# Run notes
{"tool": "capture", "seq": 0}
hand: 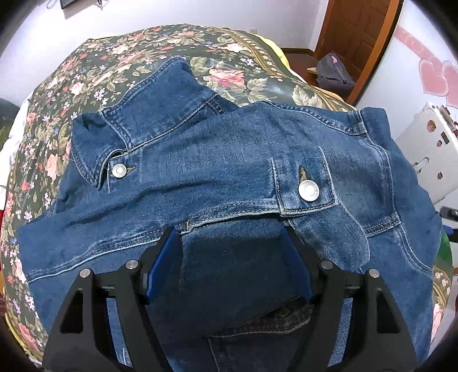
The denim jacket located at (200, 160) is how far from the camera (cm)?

15.6

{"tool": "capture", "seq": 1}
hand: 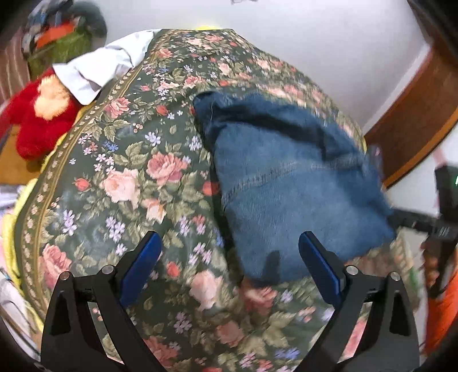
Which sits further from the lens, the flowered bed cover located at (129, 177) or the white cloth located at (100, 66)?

white cloth

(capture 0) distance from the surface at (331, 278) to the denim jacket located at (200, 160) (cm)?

13.5

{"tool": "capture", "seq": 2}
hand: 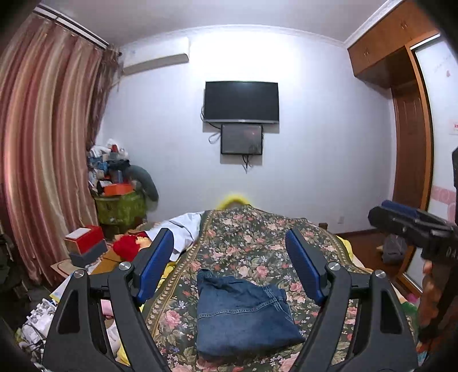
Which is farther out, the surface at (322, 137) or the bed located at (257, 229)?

surface at (322, 137)

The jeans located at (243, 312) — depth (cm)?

34.3

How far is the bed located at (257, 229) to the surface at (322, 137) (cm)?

134.3

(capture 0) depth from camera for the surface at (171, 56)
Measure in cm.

22.0

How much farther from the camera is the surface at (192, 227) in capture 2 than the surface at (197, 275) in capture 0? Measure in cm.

84.9

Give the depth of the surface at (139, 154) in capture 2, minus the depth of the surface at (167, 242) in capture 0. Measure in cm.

170.0

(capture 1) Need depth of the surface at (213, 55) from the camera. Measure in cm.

44.2

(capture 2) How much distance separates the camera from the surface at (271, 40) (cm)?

150.3

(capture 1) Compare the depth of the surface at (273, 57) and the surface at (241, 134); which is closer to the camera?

surface at (241, 134)

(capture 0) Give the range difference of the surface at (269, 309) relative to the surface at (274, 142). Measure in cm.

-6.2

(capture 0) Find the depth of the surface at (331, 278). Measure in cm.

6.0

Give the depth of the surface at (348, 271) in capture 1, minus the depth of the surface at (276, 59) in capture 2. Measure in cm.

-148.7

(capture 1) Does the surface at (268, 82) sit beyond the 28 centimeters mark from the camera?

Yes.

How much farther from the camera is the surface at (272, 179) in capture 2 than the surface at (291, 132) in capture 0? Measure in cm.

162.6

